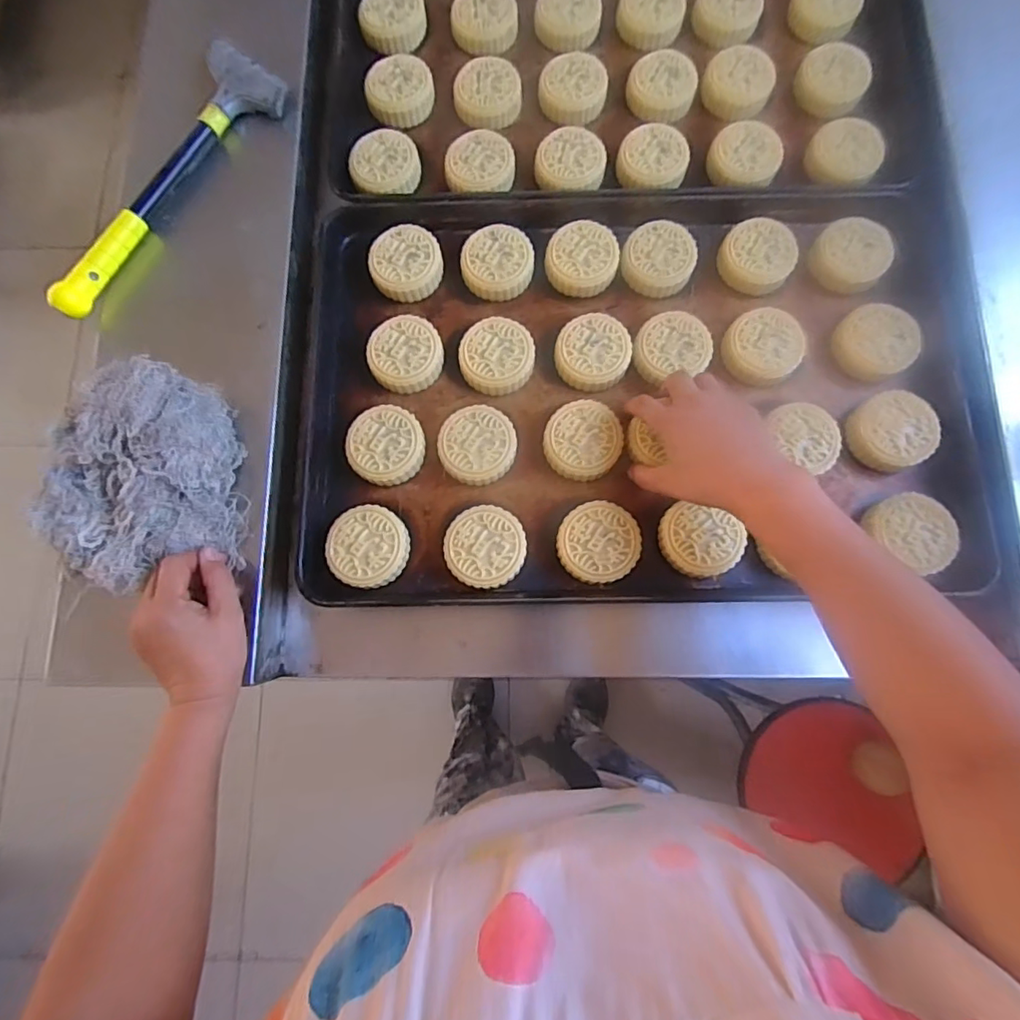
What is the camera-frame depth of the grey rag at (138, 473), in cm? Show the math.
Edge pixels: (138, 355), (138, 589)
Physical span parallel to the image plane: about 19.3 cm
Span in the image = 589 - 355 = 234 px
Focal length: about 540 px
Distance = focal length * physical span / span in the image = 540 * 19.3 / 234 = 44.5 cm
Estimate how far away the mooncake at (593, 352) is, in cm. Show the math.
Edge pixels: (594, 312), (594, 392)
Physical span parallel to the image plane: about 7.7 cm
Span in the image = 392 - 312 = 80 px
Distance = focal length * physical span / span in the image = 540 * 7.7 / 80 = 52.0 cm
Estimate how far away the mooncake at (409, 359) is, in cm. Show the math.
Edge pixels: (405, 314), (405, 394)
Physical span parallel to the image plane: about 7.8 cm
Span in the image = 394 - 314 = 80 px
Distance = focal length * physical span / span in the image = 540 * 7.8 / 80 = 52.6 cm
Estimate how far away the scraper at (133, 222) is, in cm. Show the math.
Edge pixels: (253, 60), (80, 320)
Physical span parallel to the image plane: about 30.5 cm
Span in the image = sqrt((253 - 80)^2 + (320 - 60)^2) = 312 px
Distance = focal length * physical span / span in the image = 540 * 30.5 / 312 = 52.8 cm
